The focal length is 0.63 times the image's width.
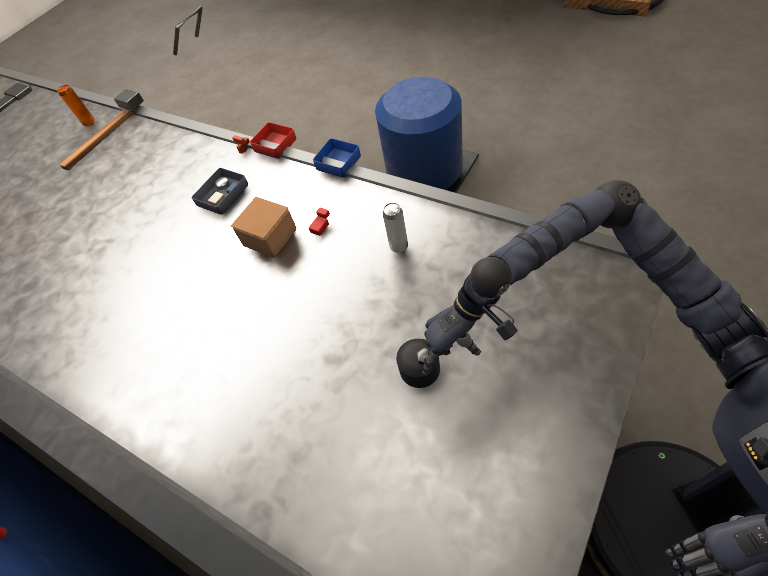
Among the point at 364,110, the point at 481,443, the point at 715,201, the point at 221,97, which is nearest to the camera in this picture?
the point at 481,443

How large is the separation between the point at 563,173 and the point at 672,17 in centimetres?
177.2

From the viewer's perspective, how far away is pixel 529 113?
10.383 ft

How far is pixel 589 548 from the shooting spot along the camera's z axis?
1641 millimetres

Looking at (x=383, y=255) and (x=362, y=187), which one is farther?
(x=362, y=187)

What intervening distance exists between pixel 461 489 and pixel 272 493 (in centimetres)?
45.6

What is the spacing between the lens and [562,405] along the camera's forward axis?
1.217 m

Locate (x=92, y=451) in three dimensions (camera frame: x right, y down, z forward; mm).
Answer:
(-646, 362, 1091)

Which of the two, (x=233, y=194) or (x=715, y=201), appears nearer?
(x=233, y=194)

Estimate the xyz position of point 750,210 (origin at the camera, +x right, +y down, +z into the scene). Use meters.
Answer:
(1.864, -0.394, 2.507)

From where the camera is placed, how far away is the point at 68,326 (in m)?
1.588

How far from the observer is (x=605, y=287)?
54.48 inches

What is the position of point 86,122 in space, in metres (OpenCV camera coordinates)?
(-1.326, -0.738, 2.197)

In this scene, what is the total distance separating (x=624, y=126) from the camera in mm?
2974

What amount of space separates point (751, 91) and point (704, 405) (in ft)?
7.018

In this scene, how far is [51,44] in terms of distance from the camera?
471.1 cm

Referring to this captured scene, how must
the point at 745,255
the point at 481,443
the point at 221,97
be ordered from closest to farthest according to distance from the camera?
the point at 481,443
the point at 745,255
the point at 221,97

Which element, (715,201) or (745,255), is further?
(715,201)

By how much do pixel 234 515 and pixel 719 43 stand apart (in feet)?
13.058

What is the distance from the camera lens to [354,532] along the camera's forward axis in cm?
112.5

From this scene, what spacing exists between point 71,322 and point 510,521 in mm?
1444

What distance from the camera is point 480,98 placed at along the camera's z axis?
3321 mm

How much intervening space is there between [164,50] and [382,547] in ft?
15.102
